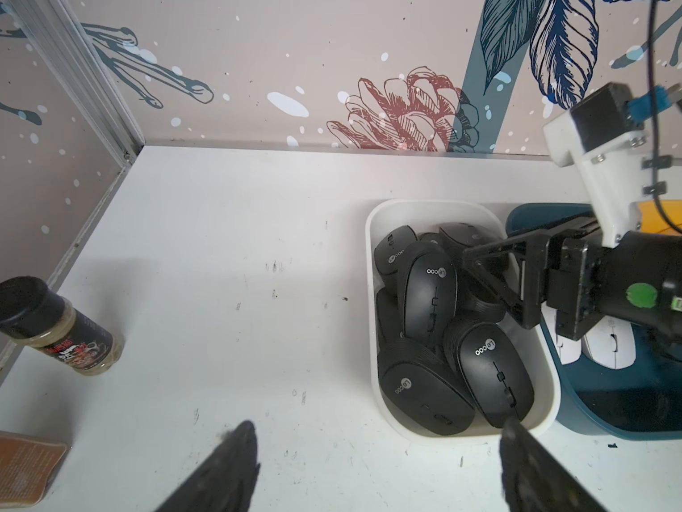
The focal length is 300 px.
1. State the lateral offset of the white bin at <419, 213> with respect to the gripper tips. Roughly is fine.
2 inches right
2. Does the black mice at <481, 353> lie left or right of the jaws?
right
3. Estimate how far from the lens the black mice at <481, 353> is. Roughly is fine.
10 inches
4. Is the gripper going to be short of the white bin even after moving 5 inches in the direction it points? (yes/no)
yes
